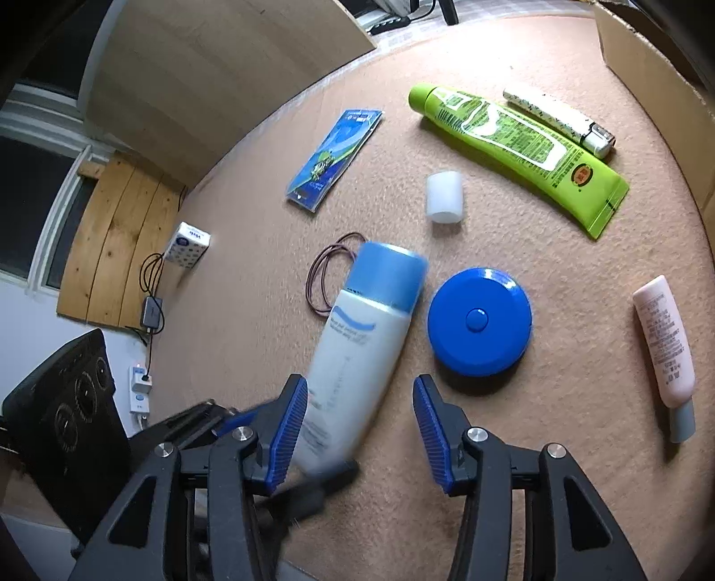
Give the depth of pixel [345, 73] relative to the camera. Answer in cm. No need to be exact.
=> Its depth is about 27 centimetres.
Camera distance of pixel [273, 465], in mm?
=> About 71 millimetres.
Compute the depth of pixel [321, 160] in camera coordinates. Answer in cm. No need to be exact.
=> It's about 22 centimetres away.
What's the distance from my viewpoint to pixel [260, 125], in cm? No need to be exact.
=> Close to 38 centimetres.
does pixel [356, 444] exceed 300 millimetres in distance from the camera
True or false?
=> False
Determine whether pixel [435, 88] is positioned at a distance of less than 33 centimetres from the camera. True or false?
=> True
